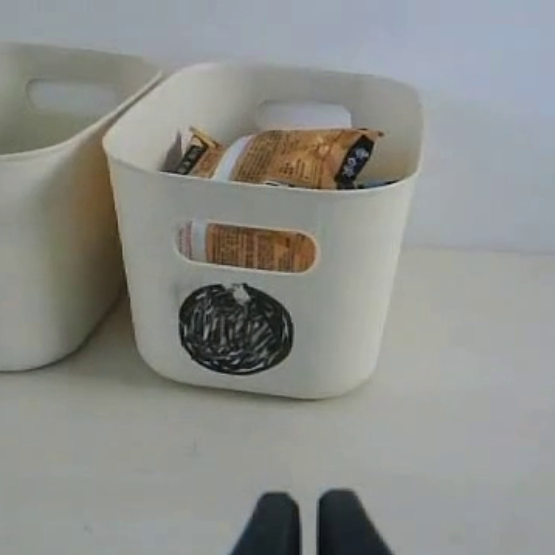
Q: The circle bin seen at (304, 340): how wide, in inches? Round it. Leave out the unit.
A: 6
Q: distance from camera to the circle bin seen at (304, 340), in inches? Round it. Leave out the unit.
A: 17
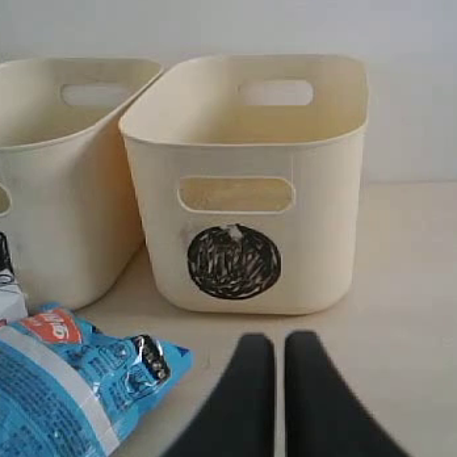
Q: distance from camera to the circle bin seen at (198, 152), in inches? Round it. Leave out the unit.
A: 16
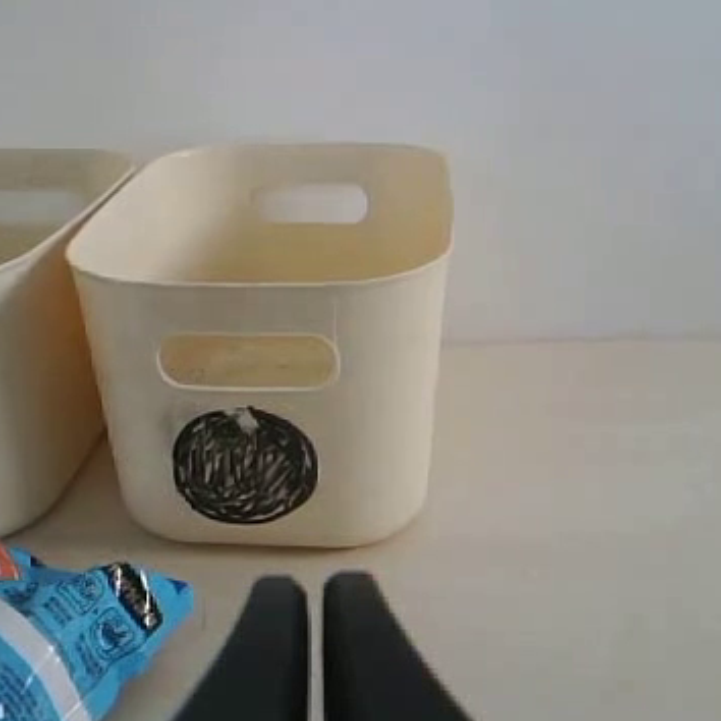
Q: distance from camera to the circle bin seen at (231, 335), in inches? Round it. Leave out the unit.
A: 17
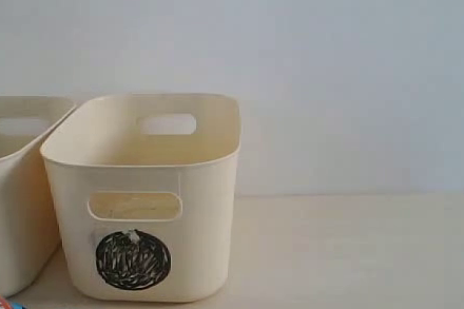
Q: distance from camera to the circle bin seen at (142, 177), in inches? Round it. Leave out the unit.
A: 16
